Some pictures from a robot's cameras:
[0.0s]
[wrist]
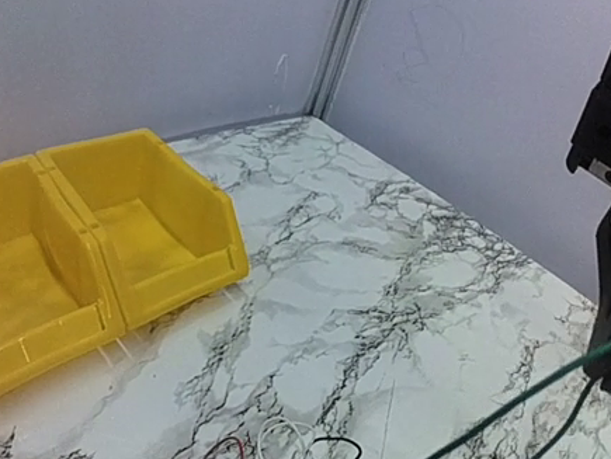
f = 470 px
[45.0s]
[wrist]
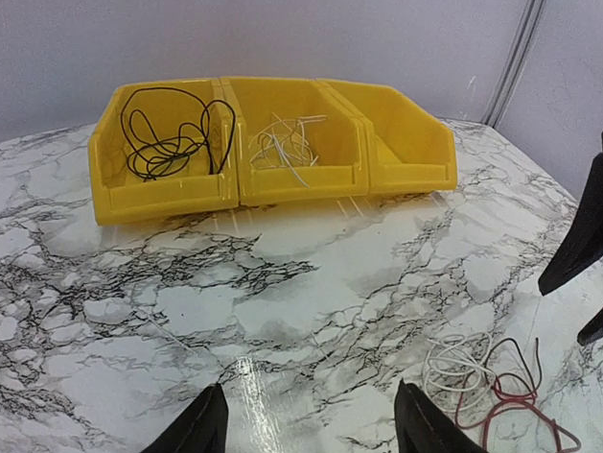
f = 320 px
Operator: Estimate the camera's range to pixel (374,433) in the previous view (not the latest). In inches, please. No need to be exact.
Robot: 13
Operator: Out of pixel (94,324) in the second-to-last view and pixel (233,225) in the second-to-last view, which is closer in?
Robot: pixel (94,324) in the second-to-last view
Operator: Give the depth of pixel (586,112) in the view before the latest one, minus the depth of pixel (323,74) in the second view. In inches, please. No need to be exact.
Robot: -14
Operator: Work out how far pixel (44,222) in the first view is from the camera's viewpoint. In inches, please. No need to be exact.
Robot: 14
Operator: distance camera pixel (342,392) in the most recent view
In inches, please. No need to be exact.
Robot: 7
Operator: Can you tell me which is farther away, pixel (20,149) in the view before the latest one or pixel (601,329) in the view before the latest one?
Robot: pixel (20,149) in the view before the latest one
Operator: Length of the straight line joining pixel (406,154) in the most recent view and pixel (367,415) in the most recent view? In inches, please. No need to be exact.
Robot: 13
